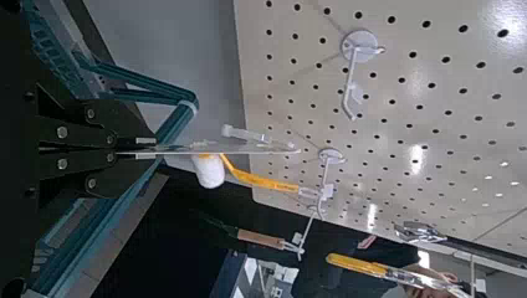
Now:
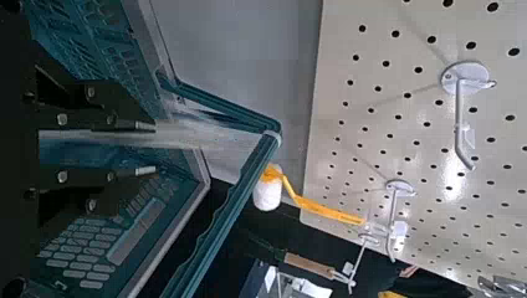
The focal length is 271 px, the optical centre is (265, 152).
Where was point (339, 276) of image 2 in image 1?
[289, 245]
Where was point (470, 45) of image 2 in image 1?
[357, 14]
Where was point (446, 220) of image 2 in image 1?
[375, 182]
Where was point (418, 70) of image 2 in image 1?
[322, 40]
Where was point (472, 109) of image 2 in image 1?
[372, 75]
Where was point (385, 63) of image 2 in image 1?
[295, 36]
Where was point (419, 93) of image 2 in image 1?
[327, 63]
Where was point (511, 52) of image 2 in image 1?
[389, 20]
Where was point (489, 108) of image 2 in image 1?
[385, 73]
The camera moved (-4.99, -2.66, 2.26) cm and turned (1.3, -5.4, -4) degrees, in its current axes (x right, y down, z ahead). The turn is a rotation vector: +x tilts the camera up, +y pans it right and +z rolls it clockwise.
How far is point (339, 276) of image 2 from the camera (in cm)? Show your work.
In image 1: (289, 245)
Lens distortion: small
Without the rotation = (289, 245) rotated by (-1.3, 5.4, 4) degrees = (308, 255)
Shift in x = 308 - 339 = -31 px
Pixels from centre = 308 - 265 = 43 px
Depth = (focal length * move right - pixels from centre * move ahead) / shift = (271 * (-4.99) - 43 * 2.26) / (-31) = (-1352.29 - 97.18) / (-31) = -1449.47 / (-31) = 46.8 cm
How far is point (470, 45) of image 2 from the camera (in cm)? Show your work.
In image 1: (357, 14)
Lens distortion: small
Without the rotation = (357, 14) rotated by (-1.3, 5.4, 4) degrees = (395, 24)
Shift in x = 395 - 470 = -75 px
Pixels from centre = 395 - 265 = 130 px
Depth = (focal length * move right - pixels from centre * move ahead) / shift = (271 * (-4.99) - 130 * 2.26) / (-75) = (-1352.29 - 293.8) / (-75) = -1646.09 / (-75) = 21.9 cm
